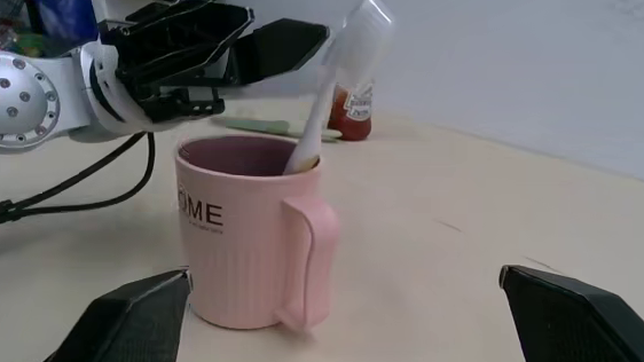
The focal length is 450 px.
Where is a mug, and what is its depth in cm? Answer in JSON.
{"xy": [245, 250], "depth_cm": 23.3}
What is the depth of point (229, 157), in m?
0.27
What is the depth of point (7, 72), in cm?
25.9
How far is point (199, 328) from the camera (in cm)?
26.5
